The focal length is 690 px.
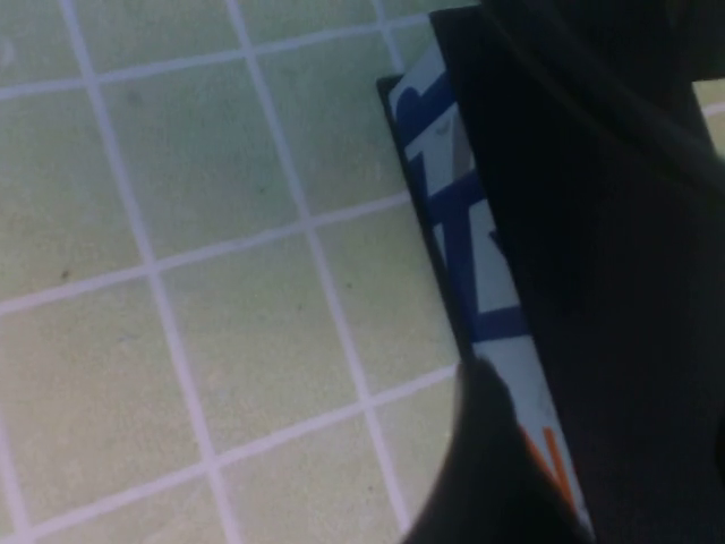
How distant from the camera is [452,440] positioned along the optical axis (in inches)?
7.06

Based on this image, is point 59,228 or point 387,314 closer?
point 59,228

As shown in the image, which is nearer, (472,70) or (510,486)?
(510,486)

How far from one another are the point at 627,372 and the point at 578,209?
0.121 ft

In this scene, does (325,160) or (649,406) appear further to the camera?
(325,160)

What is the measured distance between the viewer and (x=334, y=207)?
0.181 metres

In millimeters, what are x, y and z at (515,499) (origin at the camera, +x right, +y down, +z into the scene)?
(17, 23, 74)

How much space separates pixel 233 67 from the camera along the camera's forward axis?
0.589ft

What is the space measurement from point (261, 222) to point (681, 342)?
0.103 metres

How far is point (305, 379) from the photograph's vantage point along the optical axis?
170mm

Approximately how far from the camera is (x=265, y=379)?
0.167 meters

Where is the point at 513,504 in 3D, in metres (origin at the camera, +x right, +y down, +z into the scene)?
(0.016, 0.023, 0.073)

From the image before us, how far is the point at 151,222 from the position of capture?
166 millimetres

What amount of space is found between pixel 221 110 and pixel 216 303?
0.164ft

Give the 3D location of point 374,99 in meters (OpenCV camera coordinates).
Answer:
(0.004, -0.052, 0.190)

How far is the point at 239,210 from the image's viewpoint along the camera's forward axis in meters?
0.173

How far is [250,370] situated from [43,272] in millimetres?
52

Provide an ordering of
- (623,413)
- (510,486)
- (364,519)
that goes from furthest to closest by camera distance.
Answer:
(364,519)
(623,413)
(510,486)

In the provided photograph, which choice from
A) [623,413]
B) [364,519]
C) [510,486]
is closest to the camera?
[510,486]

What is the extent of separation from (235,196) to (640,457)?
111mm

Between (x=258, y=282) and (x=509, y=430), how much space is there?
0.094 meters

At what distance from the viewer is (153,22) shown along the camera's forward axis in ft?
0.574

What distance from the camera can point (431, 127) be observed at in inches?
6.61
